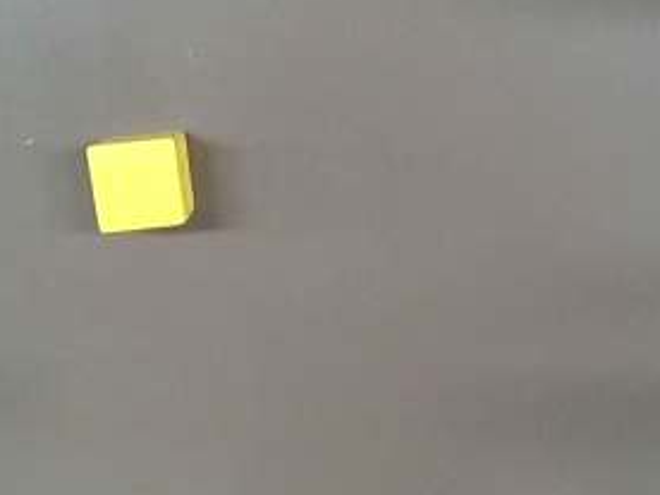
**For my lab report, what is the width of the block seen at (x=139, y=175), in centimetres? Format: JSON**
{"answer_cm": 5.4}

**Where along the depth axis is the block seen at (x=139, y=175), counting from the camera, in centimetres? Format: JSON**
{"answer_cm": 51.2}

